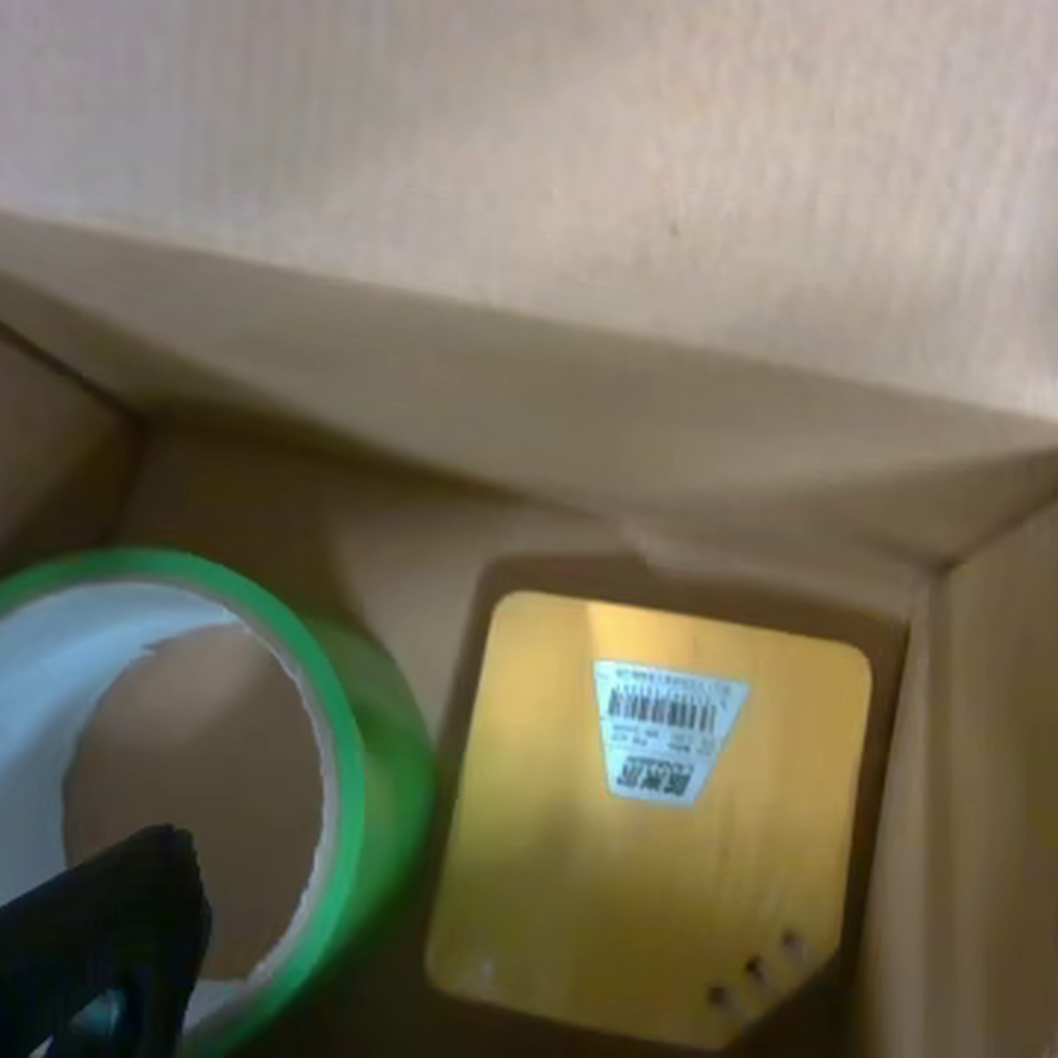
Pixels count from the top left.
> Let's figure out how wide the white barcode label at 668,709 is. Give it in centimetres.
2.5 cm.
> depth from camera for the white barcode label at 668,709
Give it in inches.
7.5 in.
